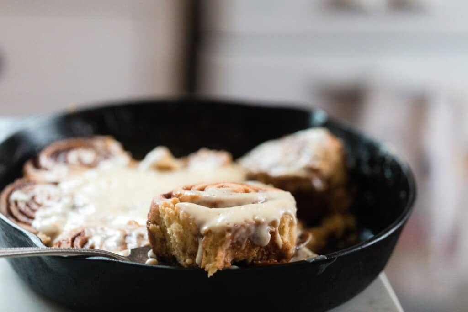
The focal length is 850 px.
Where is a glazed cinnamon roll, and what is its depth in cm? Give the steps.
Position in the image: (222, 226)
Endpoints: (147, 226), (295, 224)
Size in pixels = √((295 − 147)² + (226 − 224)²) = 148 px
True size ≈ 8.0 cm
Distance = focal length × true size / size in pixels = 850 × 8.0 / 148 = 45.9 cm
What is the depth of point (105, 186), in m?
0.593
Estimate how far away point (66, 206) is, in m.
0.556
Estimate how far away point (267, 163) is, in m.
0.644
